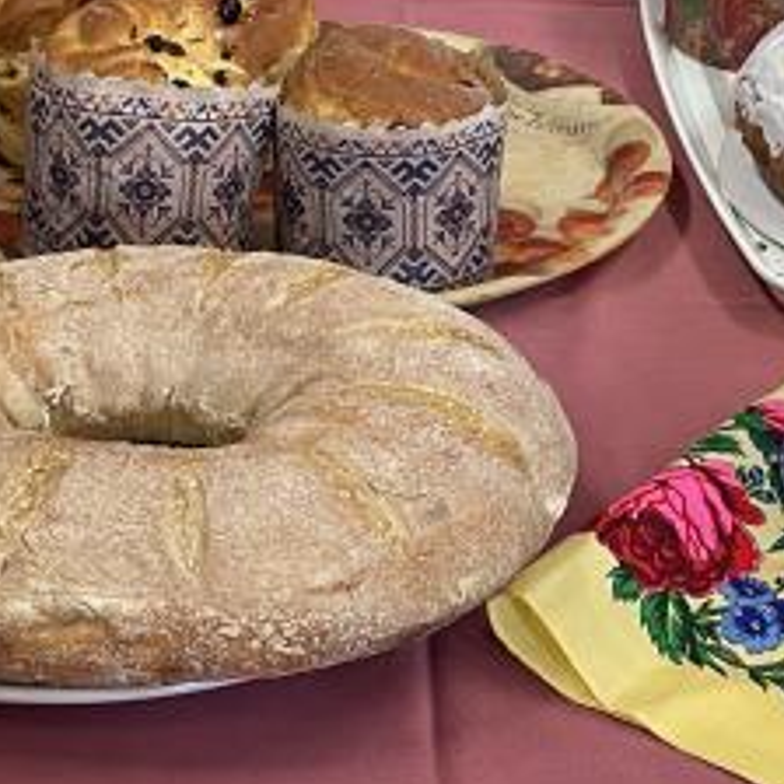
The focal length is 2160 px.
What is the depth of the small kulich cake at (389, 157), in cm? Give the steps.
Edge pixels: (403, 27), (404, 285)
Real size ≈ 11.8 cm
Size in the image = √((404 − 403)² + (285 − 27)²) = 258 px
Distance = focal length × real size ÷ size in the image = 2160 × 11.8 ÷ 258 = 98.8 cm
